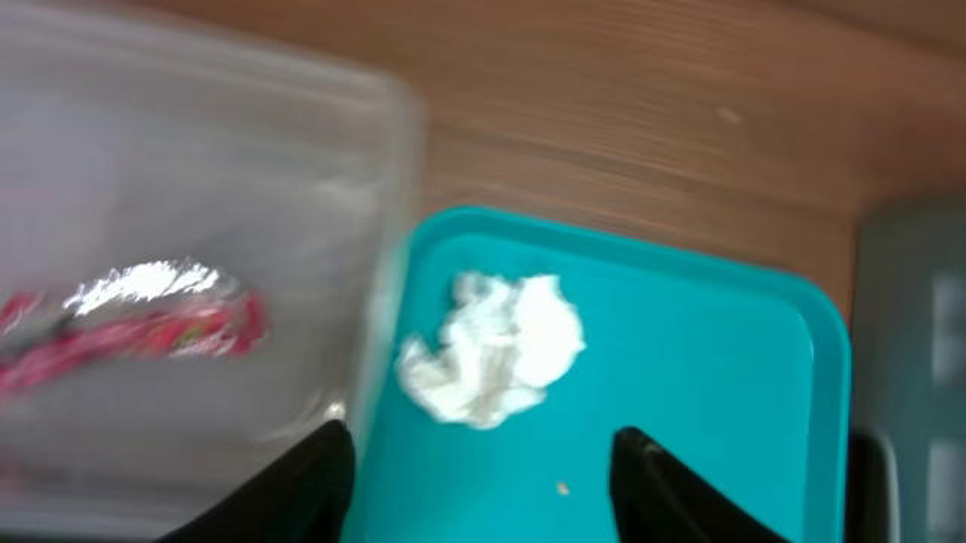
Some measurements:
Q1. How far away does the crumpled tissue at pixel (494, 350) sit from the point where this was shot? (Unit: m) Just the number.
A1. 0.260

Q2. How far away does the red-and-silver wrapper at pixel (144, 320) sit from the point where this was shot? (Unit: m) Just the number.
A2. 0.267

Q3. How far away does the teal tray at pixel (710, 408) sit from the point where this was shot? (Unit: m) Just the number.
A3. 0.315

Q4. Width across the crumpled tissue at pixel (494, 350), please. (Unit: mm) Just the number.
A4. 73

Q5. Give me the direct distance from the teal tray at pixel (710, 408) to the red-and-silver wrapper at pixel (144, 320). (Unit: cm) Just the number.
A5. 34.2

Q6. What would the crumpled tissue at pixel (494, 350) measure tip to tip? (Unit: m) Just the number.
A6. 0.104

